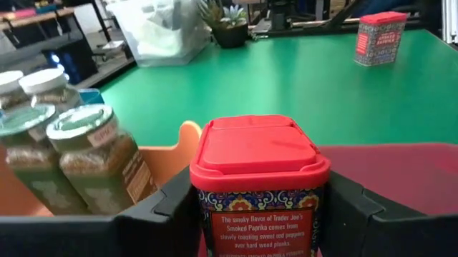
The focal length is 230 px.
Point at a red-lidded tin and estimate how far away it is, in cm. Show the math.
Pixel: (260, 166)
Edges: (195, 186), (323, 186)
Size in the image = 323 − 195 = 128 px
Physical size ≈ 3.9 cm
Depth = focal length × physical size / size in the image = 230 × 3.9 / 128 = 7.0 cm
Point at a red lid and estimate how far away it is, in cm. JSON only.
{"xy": [387, 17], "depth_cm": 40.6}
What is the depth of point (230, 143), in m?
0.081
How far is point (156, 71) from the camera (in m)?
0.567
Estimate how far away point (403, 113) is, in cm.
32.8
